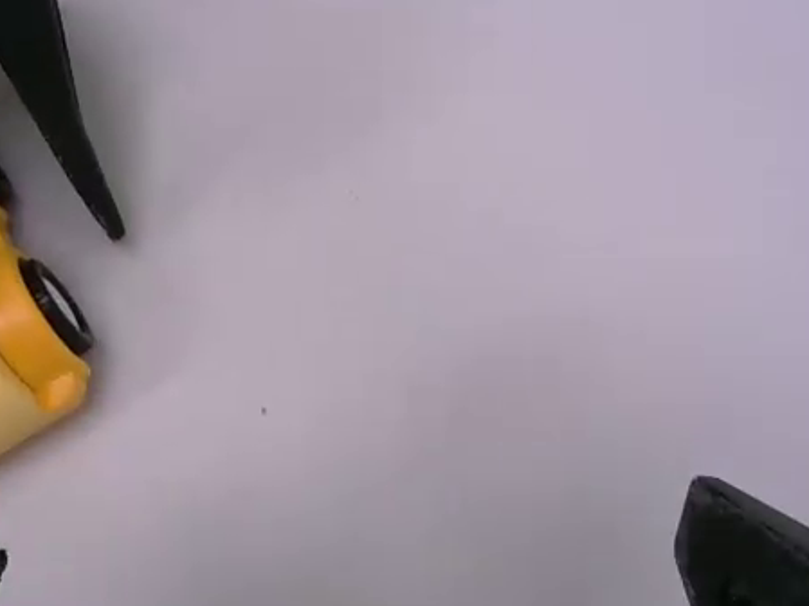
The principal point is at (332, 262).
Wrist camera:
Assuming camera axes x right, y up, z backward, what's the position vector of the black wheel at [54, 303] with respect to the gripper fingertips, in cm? (-6.4, 2.5, -6.6)
